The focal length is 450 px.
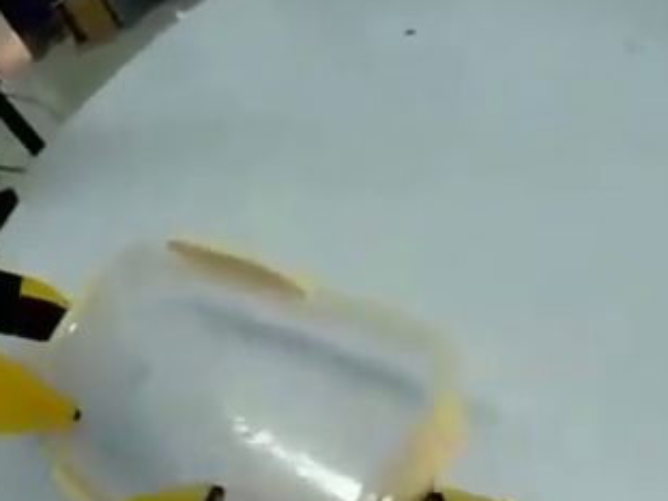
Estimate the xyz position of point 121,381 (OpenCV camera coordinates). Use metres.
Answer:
(-0.132, 0.079, 0.252)

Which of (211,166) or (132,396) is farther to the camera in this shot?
(211,166)

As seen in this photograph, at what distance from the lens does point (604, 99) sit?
0.915ft

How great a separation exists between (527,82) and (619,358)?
0.225 m

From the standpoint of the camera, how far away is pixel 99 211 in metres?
0.385

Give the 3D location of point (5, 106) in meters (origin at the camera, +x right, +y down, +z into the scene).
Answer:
(-0.620, -0.295, 0.677)

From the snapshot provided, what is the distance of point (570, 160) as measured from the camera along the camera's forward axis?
255 mm

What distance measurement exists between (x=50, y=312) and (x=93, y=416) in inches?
3.45

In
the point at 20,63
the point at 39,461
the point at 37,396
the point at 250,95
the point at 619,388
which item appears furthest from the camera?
the point at 20,63

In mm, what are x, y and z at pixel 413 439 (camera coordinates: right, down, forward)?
(35, 81, 184)

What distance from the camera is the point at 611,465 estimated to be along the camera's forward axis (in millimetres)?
149

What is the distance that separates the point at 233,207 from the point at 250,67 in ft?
0.743

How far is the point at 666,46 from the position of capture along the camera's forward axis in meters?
0.302

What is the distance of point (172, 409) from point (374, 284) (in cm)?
13.1

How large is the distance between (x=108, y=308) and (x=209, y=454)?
0.476 feet

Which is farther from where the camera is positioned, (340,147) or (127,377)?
(340,147)

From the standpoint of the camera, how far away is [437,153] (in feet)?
0.952

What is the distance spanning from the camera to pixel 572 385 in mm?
176

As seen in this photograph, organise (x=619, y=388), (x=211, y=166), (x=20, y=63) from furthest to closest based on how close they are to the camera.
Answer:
(x=20, y=63)
(x=211, y=166)
(x=619, y=388)

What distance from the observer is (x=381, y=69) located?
0.377m

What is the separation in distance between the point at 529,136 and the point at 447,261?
0.375ft

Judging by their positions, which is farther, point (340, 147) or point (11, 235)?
point (11, 235)

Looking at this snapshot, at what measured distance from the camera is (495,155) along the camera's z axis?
0.898ft
